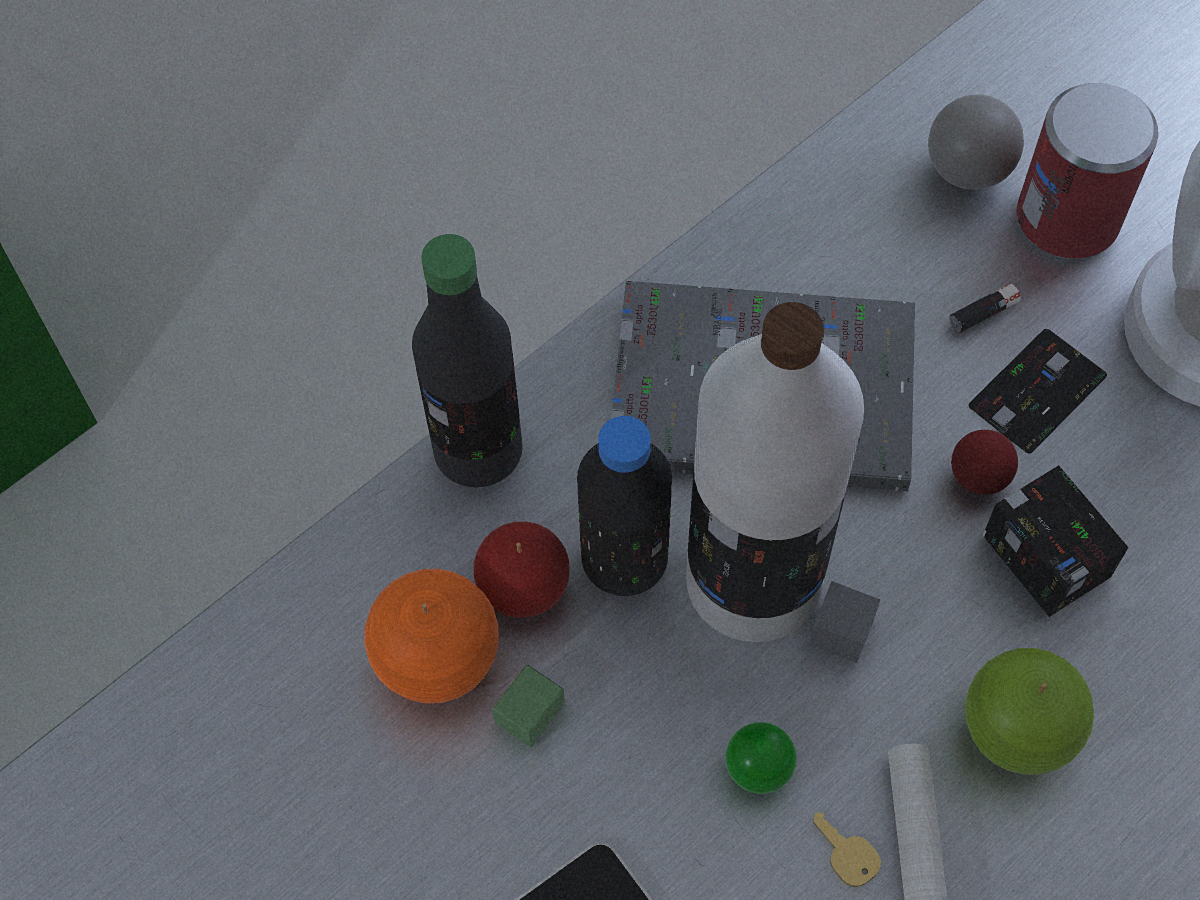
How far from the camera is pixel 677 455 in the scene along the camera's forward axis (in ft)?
3.946

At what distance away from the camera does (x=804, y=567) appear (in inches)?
42.10

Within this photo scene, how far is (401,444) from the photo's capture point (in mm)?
2290

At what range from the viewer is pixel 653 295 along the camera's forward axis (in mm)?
1260

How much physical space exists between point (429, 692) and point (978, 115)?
0.551 meters

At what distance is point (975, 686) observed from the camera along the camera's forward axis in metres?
1.093

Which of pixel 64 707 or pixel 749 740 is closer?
pixel 749 740

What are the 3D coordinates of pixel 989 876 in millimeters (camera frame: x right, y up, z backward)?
(232, -254, -1089)

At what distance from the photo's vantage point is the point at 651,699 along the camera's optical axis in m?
1.143

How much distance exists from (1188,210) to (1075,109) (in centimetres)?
11.0

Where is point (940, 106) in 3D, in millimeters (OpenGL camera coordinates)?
(252, 254, -1353)

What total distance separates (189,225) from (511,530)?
1440 millimetres

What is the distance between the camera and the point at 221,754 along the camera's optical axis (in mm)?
1130

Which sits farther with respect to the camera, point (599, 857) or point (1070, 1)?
point (1070, 1)

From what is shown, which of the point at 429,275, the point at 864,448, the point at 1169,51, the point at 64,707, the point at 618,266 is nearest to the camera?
the point at 429,275

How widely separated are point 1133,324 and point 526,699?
0.486 metres

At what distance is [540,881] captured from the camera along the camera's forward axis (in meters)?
1.084
